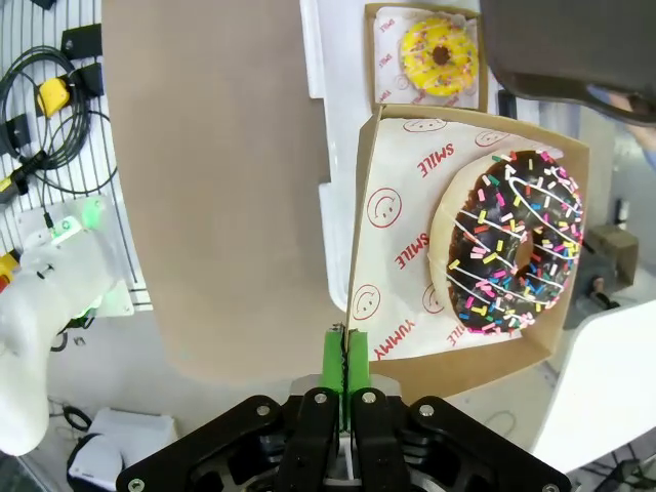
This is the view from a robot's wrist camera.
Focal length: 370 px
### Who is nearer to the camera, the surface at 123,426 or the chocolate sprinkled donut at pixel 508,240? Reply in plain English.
The chocolate sprinkled donut at pixel 508,240, by the look of it.

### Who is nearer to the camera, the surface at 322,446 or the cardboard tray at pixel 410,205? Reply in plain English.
The surface at 322,446, by the look of it.

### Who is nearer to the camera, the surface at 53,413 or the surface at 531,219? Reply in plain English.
The surface at 531,219, by the look of it.

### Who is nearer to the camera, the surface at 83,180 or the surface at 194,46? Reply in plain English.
The surface at 194,46, by the look of it.

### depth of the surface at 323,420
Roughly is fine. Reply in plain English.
The surface at 323,420 sits about 98 millimetres away.

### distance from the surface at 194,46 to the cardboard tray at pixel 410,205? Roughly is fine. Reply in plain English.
Roughly 368 millimetres in a straight line.

